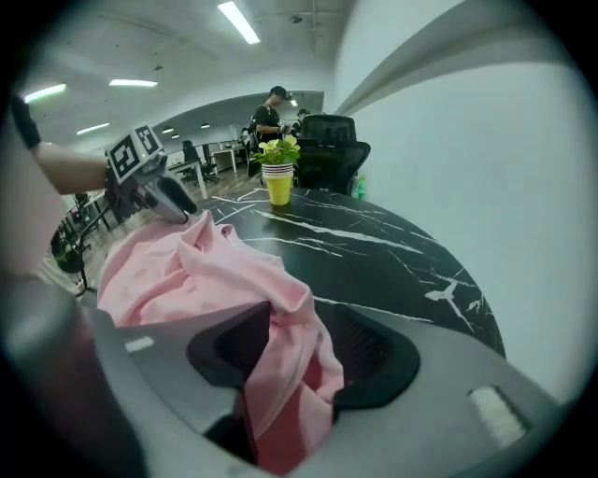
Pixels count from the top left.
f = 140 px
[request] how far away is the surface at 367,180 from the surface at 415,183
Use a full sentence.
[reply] The surface at 415,183 and the surface at 367,180 sit about 71.5 cm from each other.
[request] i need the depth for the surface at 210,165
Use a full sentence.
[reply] The surface at 210,165 sits 302.5 cm from the camera.
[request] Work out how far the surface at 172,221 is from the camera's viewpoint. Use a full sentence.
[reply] Relative to the camera, the surface at 172,221 sits at a depth of 19.9 cm.
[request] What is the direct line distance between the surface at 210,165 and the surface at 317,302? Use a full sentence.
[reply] As the crow flies, the surface at 210,165 to the surface at 317,302 is 416.3 cm.
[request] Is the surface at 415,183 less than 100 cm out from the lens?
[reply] Yes
